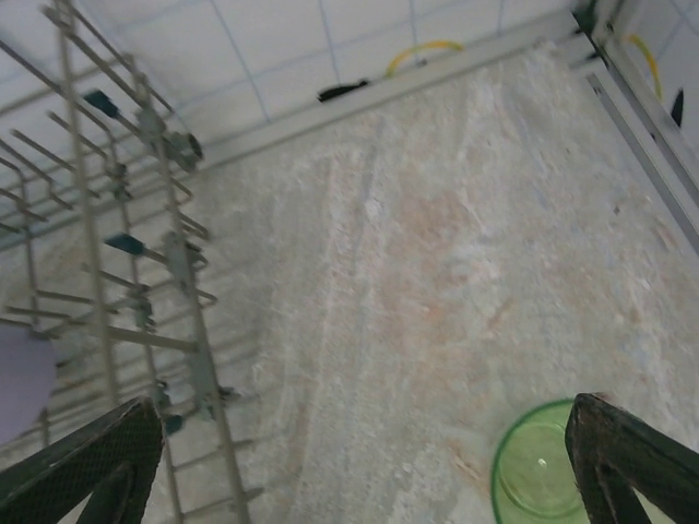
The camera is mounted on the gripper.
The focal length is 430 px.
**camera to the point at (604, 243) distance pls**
Roughly 301 millimetres

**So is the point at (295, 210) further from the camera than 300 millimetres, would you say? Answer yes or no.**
Yes

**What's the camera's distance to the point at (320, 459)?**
Roughly 293 millimetres

